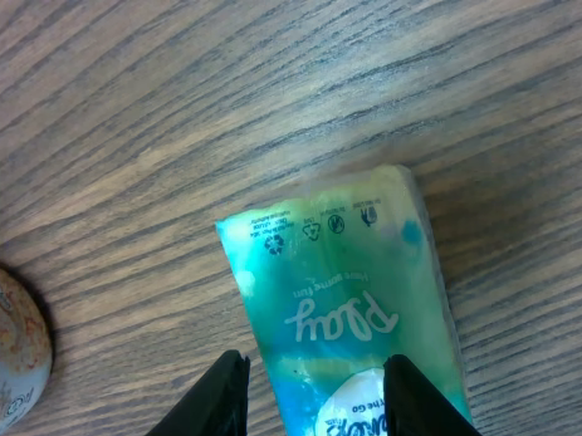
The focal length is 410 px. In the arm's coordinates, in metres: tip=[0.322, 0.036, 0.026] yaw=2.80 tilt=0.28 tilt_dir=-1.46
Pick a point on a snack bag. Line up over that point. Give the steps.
Snack bag: pixel (332, 255)
Going straight down, the gripper lands at: (326, 373)
Gap right in the image ≈ 0.000 m
Gap up in the image ≈ 0.029 m
Image right, in the arm's axes = (cos(yaw), sin(yaw)) = (cos(2.80), sin(2.80)) = (-0.942, 0.335)
Image up, in the arm's axes = (-sin(yaw), cos(yaw)) = (-0.335, -0.942)
Move = gap right · image right + gap up · image up = 0.000 · (-0.942, 0.335) + 0.029 · (-0.335, -0.942) = (-0.010, -0.027) m
Target = tip + move = (0.322, 0.036) + (-0.010, -0.027) = (0.312, 0.009) m
Distance to move = √((-0.010)² + (-0.027)²) = 0.029 m
Lined up before the move (within 0.02 m)? 0.029 ≥ 0.02, so no
